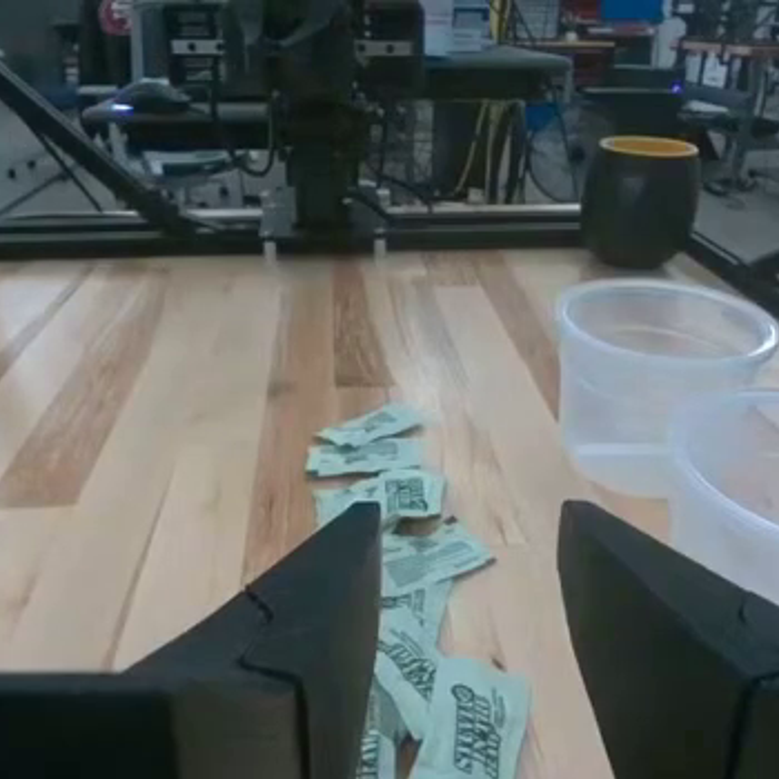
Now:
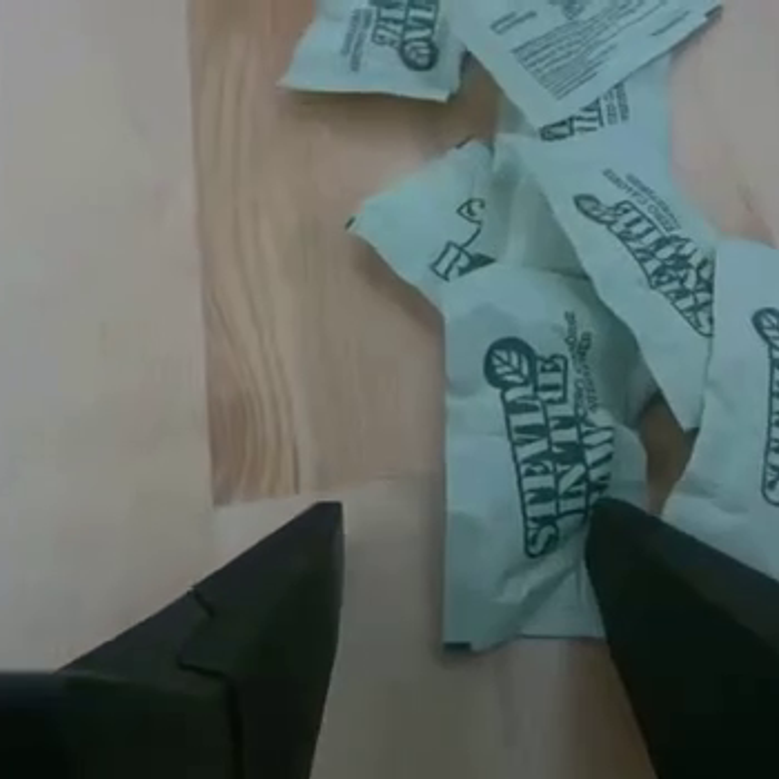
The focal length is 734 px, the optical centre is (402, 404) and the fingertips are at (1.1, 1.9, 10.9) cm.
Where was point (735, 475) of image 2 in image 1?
[442, 757]
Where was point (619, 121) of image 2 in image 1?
[413, 609]
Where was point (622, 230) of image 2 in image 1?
[394, 655]
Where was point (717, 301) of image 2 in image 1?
[435, 684]
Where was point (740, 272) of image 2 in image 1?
[447, 670]
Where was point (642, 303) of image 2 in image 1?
[400, 687]
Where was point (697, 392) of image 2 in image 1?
[423, 723]
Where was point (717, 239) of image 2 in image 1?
[441, 658]
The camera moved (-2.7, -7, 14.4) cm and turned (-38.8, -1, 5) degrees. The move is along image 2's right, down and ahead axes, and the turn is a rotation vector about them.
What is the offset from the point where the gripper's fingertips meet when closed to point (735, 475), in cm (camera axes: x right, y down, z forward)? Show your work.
Same point in image 1: (442, 757)
Lens distortion: small
With the camera's turn undone = (442, 757) rotated by (38.8, 1, -5) degrees = (459, 229)
Shift in x = 459 - 735 = -276 px
Pixels from centre = 459 - 402 = 57 px
Depth = (focal length * move right - pixels from centre * move ahead) / shift = (734 * (-2.7) - 57 * 14.4) / (-276) = (-1981.8 - 820.8) / (-276) = -2802.6 / (-276) = 10.2 cm
Right of the camera = (x - centre x) * depth / focal length = (735 - 402) * 10.2 / 734 = 4.6 cm
Down from the camera = (y - centre y) * depth / focal length = (475 - 404) * 10.2 / 734 = 1.0 cm
From the fingertips = (right, down, depth) - fingertips = (4.6, 1.0, 10.2) - (1.1, 1.9, 10.9) = (3.5, -0.9, -0.7) cm
Would the fingertips close on that exact spot? maybe
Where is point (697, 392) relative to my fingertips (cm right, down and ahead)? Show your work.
Same point in image 1: (423, 723)
Lens distortion: small
With the camera's turn undone = (423, 723) rotated by (38.8, 1, -5) degrees = (440, 200)
Shift in x = 440 - 697 = -257 px
Pixels from centre = 440 - 402 = 38 px
Depth = (focal length * move right - pixels from centre * move ahead) / shift = (734 * (-2.7) - 38 * 14.4) / (-257) = (-1981.8 - 547.2) / (-257) = -2529 / (-257) = 9.8 cm
Right of the camera = (x - centre x) * depth / focal length = (697 - 402) * 9.8 / 734 = 3.9 cm
Down from the camera = (y - centre y) * depth / focal length = (392 - 404) * 9.8 / 734 = -0.2 cm
From the fingertips = (right, down, depth) - fingertips = (3.9, -0.2, 9.8) - (1.1, 1.9, 10.9) = (2.8, -2.1, -1.1) cm
Would the fingertips close on that exact spot? no
